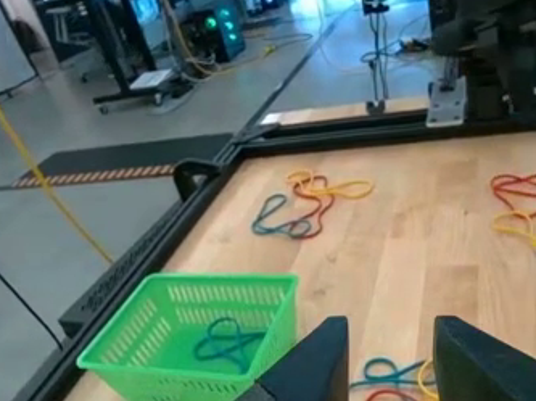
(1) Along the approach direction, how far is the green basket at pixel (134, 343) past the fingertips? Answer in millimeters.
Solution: 299 mm.
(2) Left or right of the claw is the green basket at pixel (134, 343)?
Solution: Left.
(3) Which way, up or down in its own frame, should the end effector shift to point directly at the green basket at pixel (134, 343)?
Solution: Down.
